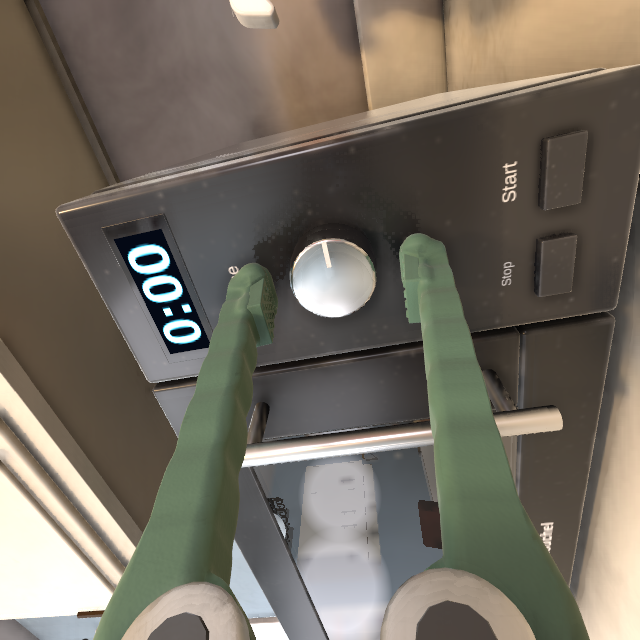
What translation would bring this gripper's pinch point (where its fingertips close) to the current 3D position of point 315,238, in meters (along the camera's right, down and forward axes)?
(-0.009, -0.016, -0.006)

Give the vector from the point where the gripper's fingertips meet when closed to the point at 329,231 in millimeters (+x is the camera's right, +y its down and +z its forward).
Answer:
(-3, -20, -3)

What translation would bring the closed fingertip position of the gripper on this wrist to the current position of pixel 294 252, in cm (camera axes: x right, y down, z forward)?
(-1.9, -1.2, 0.4)

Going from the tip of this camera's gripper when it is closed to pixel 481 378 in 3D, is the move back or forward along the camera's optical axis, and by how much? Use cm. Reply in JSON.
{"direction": "back", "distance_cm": 8.9}

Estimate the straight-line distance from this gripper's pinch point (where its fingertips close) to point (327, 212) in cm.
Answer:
3.1

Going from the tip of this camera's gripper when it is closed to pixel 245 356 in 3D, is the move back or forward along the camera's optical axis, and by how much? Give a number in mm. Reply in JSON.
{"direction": "back", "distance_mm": 50}

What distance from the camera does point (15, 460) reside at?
0.38m

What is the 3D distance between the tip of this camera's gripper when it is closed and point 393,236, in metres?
0.04

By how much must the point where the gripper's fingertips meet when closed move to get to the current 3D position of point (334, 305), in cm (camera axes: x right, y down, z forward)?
(-0.1, 1.3, 0.4)

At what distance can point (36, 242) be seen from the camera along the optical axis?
0.41 metres

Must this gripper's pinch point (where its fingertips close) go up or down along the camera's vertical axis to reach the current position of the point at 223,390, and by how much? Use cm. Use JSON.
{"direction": "down", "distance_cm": 3.9}

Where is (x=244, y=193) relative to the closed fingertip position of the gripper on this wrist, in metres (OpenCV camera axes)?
(-0.042, -0.039, 0.003)

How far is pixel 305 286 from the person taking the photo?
0.17 m

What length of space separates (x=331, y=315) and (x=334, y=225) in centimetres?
4.2

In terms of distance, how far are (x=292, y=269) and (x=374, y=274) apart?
3.7 centimetres

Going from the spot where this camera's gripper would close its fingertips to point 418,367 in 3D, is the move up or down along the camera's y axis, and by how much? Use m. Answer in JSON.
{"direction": "down", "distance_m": 0.047}

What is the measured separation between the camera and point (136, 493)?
503 millimetres

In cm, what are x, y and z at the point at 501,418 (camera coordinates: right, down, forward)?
(8.8, 4.8, 18.2)

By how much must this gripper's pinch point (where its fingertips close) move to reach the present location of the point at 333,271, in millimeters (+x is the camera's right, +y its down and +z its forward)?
(-1, -2, -4)

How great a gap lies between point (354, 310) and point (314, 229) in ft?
0.14
